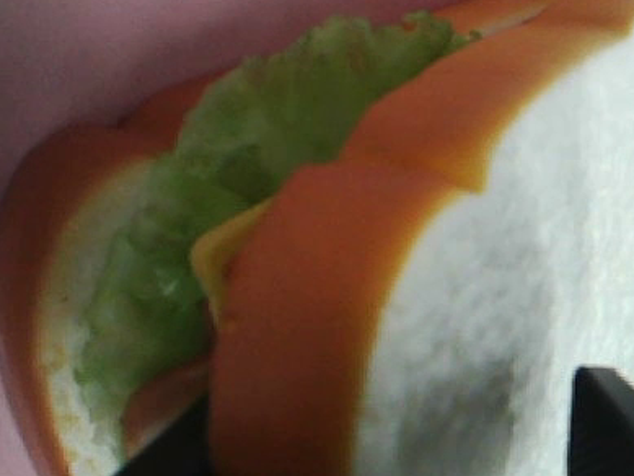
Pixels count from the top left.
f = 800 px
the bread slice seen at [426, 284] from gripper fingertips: 4.4 centimeters.
